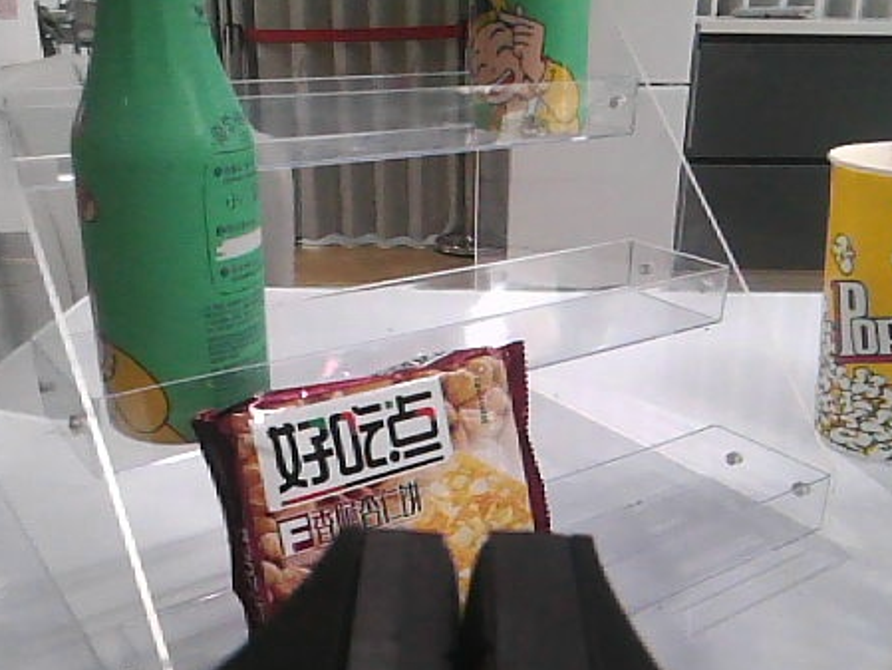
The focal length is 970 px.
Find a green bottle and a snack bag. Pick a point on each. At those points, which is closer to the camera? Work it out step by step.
Green bottle: at (161, 136), depth ~ 34.0 cm
Snack bag: at (418, 444), depth ~ 38.0 cm
Comparison: 34.0 < 38.0
Answer: green bottle
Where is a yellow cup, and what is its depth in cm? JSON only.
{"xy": [877, 368], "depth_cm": 57.6}
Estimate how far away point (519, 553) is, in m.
0.11
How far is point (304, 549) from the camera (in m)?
0.35
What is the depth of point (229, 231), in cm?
36.0
